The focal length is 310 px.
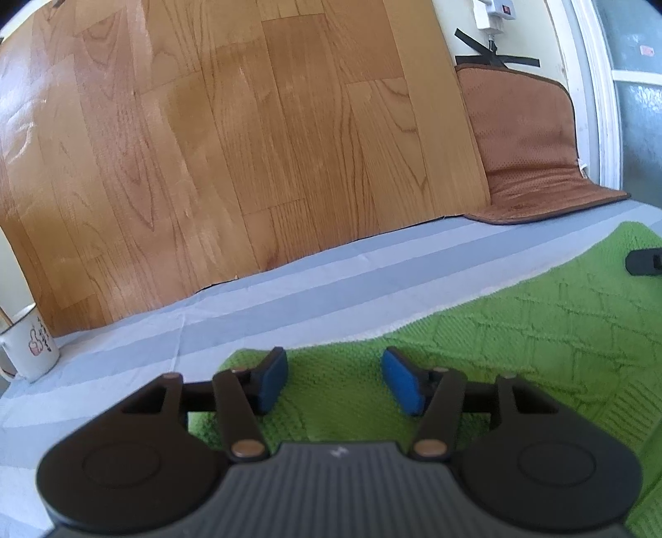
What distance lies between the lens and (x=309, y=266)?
14.45 inches

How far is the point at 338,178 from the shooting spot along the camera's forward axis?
38.3cm

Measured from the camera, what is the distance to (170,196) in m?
0.337

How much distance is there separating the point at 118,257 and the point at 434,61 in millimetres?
522

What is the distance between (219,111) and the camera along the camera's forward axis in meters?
0.311

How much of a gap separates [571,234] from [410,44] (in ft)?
1.075

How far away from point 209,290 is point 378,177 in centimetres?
26.5

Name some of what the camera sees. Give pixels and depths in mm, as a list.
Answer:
- striped grey sheet (290, 290): 317 mm

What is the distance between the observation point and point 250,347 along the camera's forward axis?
0.771 ft

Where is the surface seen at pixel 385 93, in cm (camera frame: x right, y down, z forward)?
(6.1, -25.4, 34.9)

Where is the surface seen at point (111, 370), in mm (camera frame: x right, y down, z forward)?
(-227, 85, 237)

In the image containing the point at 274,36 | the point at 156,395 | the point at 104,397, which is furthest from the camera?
the point at 274,36

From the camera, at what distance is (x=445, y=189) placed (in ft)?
1.339

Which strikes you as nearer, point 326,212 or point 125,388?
point 125,388

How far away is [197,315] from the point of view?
1.016ft

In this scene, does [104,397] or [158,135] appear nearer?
[104,397]

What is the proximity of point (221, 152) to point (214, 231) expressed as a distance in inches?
3.96

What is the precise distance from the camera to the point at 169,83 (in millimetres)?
273
